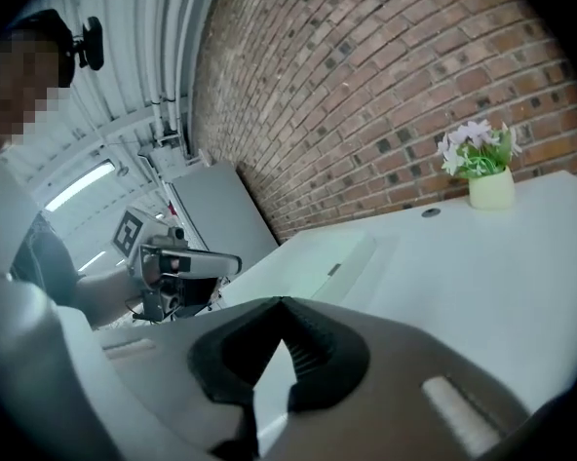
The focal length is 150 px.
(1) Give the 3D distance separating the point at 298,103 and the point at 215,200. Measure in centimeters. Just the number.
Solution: 83.1
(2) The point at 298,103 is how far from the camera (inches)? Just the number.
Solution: 20.4
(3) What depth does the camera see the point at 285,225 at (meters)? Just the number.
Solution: 1.137
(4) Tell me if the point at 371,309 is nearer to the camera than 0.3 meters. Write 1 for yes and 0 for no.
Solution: 1
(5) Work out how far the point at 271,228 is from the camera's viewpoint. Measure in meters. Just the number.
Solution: 1.336
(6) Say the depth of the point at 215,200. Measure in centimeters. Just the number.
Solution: 100.4
